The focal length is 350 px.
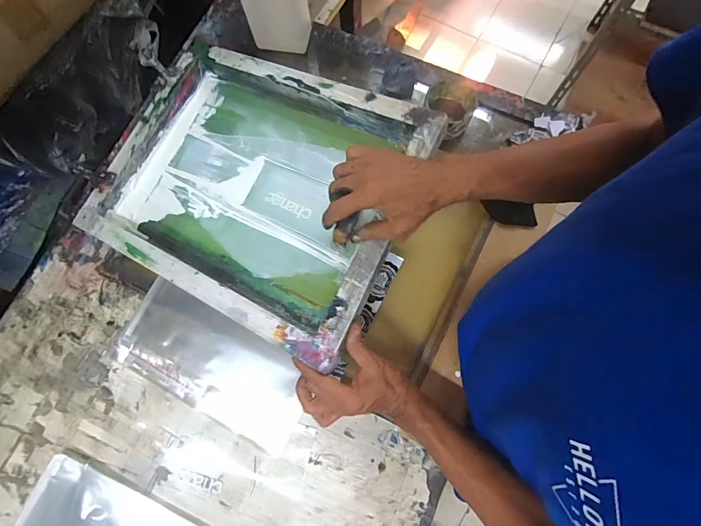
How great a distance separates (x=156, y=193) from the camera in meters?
0.568

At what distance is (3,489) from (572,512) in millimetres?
707

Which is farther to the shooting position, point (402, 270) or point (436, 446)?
point (402, 270)

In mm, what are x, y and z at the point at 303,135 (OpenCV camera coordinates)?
(-73, -198, 549)

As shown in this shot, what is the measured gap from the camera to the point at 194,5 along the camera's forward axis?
74.4 centimetres

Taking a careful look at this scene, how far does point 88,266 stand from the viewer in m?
0.567

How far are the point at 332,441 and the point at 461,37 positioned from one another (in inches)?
68.27

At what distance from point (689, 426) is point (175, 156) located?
25.99 inches

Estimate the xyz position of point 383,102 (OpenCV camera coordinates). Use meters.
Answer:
(0.046, -0.224, 0.493)

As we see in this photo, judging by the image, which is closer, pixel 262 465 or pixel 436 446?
pixel 436 446

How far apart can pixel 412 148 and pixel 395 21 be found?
1295 mm

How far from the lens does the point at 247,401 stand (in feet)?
1.717

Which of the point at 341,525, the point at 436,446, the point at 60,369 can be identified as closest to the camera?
the point at 436,446

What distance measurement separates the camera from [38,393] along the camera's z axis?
1.727 feet

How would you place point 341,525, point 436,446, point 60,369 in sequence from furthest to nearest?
point 60,369, point 341,525, point 436,446

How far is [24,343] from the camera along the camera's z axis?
542mm

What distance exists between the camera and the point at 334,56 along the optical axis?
635mm

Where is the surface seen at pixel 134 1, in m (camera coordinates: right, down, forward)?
(-0.394, -0.476, 0.643)

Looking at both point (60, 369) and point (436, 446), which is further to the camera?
point (60, 369)

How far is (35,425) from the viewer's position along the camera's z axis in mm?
517

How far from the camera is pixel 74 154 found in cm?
63.9

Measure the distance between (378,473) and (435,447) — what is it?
14.0cm

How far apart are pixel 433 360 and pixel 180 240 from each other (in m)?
0.418
